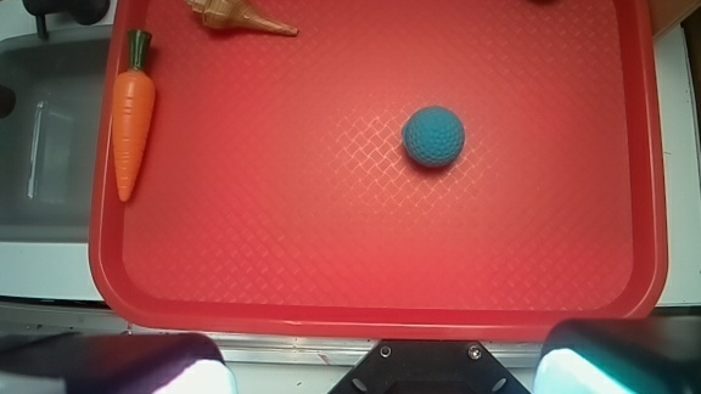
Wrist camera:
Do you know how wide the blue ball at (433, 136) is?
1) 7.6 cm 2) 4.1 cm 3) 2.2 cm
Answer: 2
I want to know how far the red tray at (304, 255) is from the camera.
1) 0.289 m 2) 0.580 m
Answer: 1
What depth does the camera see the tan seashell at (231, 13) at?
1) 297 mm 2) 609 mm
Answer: 1
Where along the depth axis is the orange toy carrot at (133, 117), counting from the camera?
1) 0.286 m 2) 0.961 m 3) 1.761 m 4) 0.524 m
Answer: 1
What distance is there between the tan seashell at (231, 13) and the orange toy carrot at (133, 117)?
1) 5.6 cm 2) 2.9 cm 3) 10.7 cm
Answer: 3
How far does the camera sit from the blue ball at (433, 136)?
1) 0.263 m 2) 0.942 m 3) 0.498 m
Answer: 1
